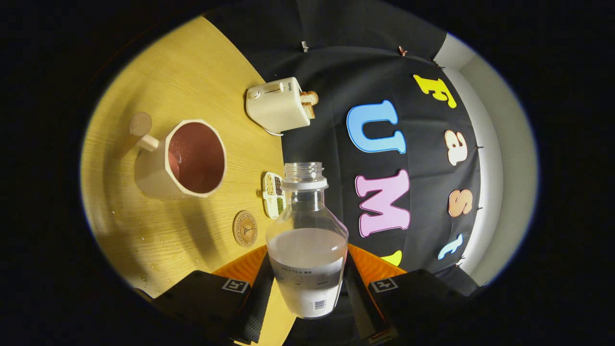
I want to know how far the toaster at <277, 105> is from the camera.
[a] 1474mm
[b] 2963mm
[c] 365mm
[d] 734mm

c

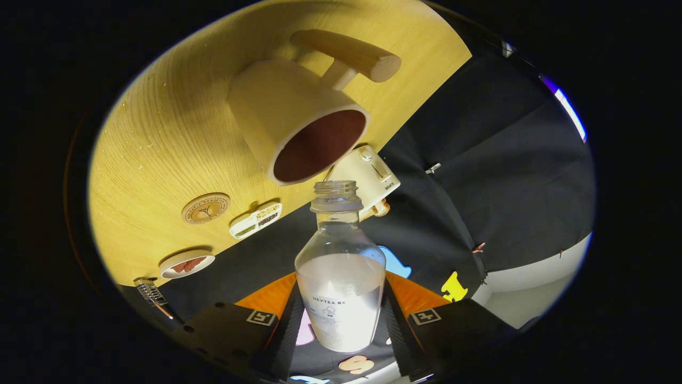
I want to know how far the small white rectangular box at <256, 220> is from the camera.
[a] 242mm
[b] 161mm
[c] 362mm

c

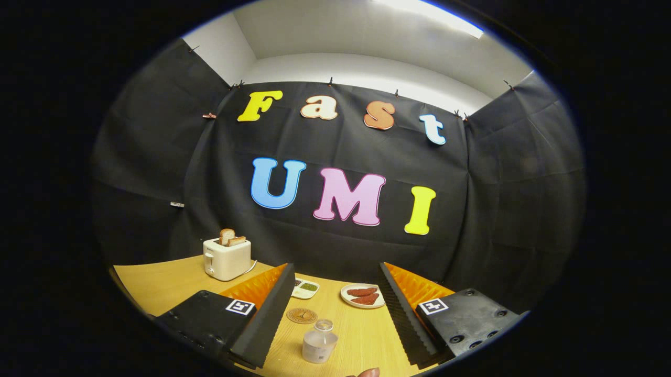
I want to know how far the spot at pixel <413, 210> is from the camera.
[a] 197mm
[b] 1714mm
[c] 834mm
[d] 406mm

c

